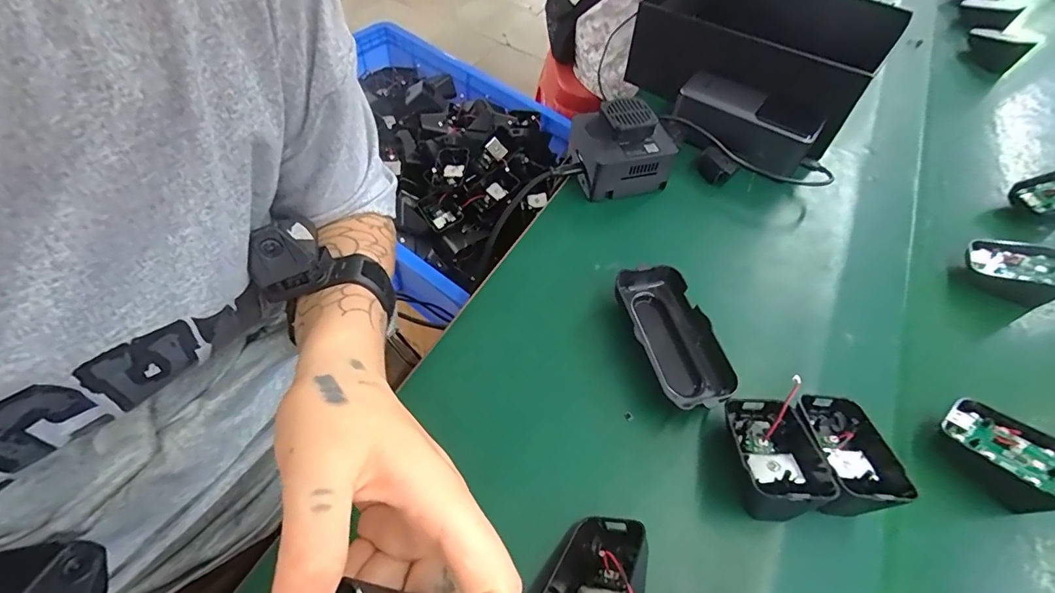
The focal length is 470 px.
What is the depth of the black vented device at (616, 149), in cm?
42.5
